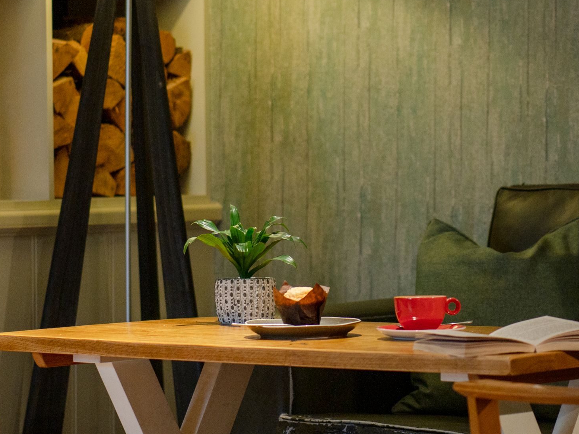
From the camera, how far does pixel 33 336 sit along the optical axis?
4.77 metres

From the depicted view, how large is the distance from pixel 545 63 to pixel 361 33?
2.68ft

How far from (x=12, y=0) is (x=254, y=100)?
2.75ft

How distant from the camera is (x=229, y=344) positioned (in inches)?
174

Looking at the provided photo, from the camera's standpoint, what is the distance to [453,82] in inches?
270

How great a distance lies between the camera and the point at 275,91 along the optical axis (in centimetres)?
751

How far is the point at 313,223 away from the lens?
7399 millimetres

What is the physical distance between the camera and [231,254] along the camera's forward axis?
5162mm

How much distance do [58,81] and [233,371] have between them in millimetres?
1876

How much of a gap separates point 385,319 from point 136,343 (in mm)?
1432

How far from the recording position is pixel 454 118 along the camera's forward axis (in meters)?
6.84

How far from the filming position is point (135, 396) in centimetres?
491

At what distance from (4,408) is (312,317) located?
2.19 meters

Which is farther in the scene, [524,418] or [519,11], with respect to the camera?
[519,11]

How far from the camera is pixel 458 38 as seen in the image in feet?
22.4

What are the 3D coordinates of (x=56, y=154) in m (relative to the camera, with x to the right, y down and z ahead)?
(-0.62, -0.16, 7.07)

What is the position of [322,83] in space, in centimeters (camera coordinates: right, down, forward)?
(9, -37, 734)

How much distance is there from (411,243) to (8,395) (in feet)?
3.69

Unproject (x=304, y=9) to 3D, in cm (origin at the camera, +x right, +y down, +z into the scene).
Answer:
(4, -58, 739)

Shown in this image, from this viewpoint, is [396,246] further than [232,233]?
Yes
